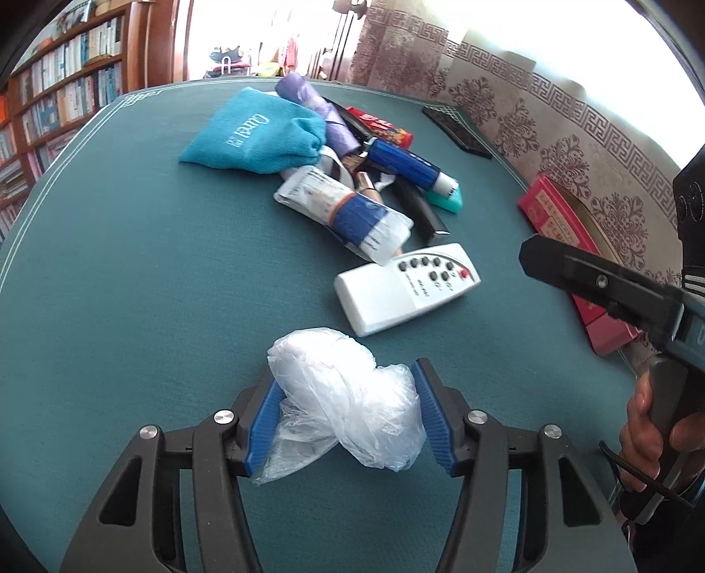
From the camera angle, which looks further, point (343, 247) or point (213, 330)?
point (343, 247)

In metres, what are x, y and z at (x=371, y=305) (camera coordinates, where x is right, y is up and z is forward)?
(0.012, -0.005, 0.149)

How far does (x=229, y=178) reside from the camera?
20.4cm

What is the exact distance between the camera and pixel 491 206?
11.63 inches

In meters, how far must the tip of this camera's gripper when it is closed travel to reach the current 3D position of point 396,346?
0.04

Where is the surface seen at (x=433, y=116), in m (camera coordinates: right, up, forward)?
(0.164, 0.348, 0.424)

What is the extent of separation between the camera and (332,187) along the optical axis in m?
0.17

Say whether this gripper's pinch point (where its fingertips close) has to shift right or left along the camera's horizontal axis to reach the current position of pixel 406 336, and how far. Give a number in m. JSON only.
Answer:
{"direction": "right", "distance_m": 0.036}

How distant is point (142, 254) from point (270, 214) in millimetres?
100

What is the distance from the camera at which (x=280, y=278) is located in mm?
164

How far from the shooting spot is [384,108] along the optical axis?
0.39m

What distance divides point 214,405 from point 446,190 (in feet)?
0.80

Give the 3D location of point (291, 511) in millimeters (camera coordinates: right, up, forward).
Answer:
(-27, -100, 95)

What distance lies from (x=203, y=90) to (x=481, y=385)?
553mm

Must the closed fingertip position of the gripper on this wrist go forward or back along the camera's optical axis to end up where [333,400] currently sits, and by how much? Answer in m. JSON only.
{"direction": "back", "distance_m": 0.029}

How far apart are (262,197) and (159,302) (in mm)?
115

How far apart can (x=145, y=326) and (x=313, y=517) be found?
5.32 inches

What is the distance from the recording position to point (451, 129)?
0.40 metres

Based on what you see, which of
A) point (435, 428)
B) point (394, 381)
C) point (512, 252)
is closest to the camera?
point (435, 428)

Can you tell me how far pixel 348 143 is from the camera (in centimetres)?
22.9

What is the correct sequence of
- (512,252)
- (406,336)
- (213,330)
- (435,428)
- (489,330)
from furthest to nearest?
(512,252) → (489,330) → (406,336) → (213,330) → (435,428)

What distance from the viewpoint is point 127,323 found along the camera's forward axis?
0.395 ft

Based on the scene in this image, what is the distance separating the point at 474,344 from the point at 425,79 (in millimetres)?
656

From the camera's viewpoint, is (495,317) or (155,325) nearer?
(155,325)

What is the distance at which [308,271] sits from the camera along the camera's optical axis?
0.566 ft

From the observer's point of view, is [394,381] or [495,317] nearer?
[394,381]

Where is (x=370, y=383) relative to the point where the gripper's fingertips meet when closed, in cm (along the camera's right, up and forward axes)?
(0.9, -0.1, -2.3)
